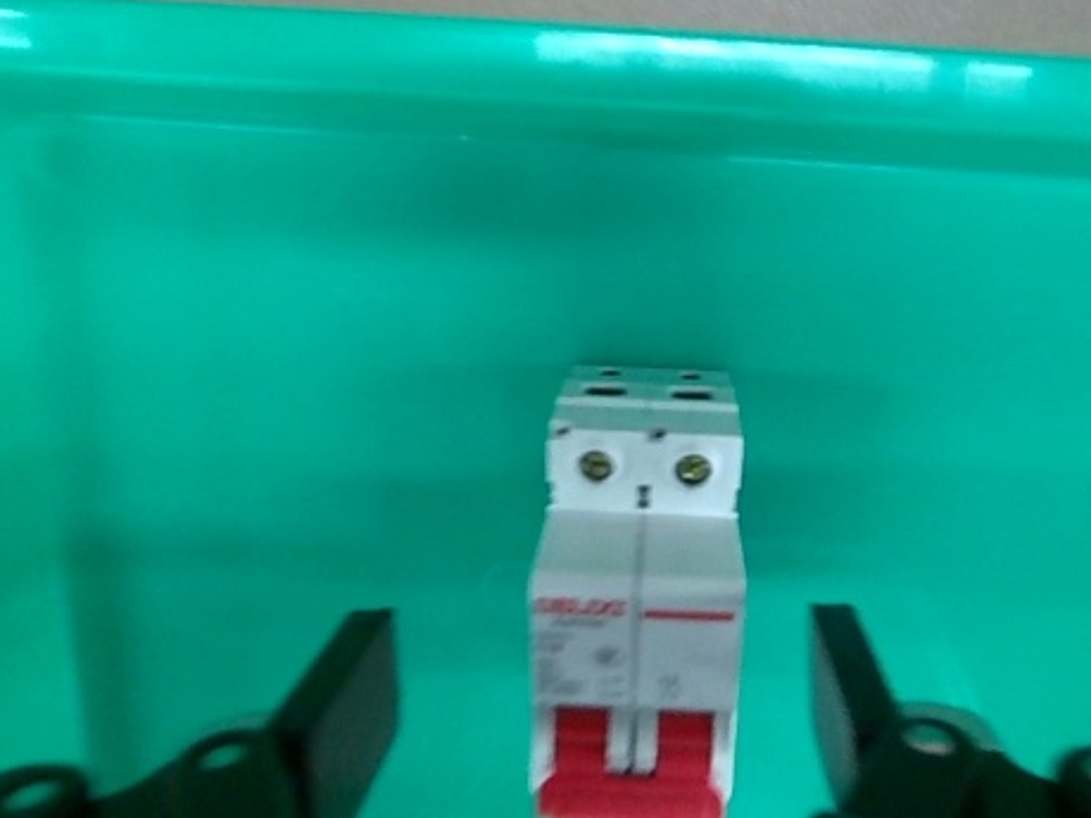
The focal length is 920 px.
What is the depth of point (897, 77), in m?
0.163
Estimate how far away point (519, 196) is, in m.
0.198
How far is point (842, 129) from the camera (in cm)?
18.9
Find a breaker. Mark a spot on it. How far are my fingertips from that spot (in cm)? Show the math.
Where the fingertips would meet: at (601, 640), depth ≈ 16.4 cm
Breaker: at (635, 598), depth ≈ 15.2 cm
Forward = object depth - fingertip depth = 15.2 - 16.4 = -1.2 cm
Right of the fingertips ≈ 0.7 cm
Down from the fingertips ≈ -1.1 cm
Distance = sqrt(forward^2 + right^2 + down^2) = sqrt((-1.2)^2 + 0.7^2 + (-1.1)^2) = 1.8 cm
